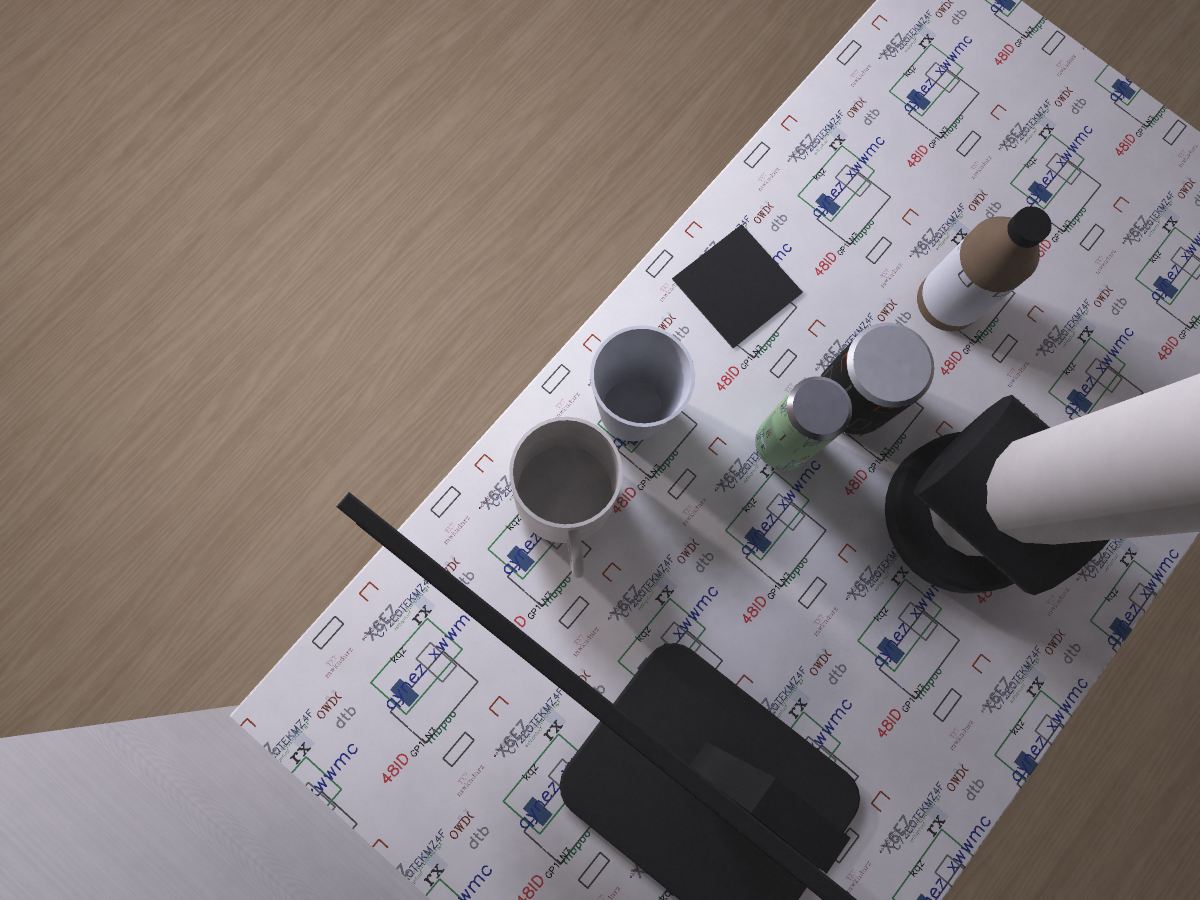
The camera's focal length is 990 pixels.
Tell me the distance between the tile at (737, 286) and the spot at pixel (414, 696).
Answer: 480 millimeters.
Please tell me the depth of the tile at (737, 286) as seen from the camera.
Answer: 948 millimeters.
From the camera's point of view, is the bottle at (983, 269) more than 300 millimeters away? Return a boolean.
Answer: True
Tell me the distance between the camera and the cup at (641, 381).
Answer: 922 millimeters.
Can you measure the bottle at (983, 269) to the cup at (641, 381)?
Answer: 310 millimeters.
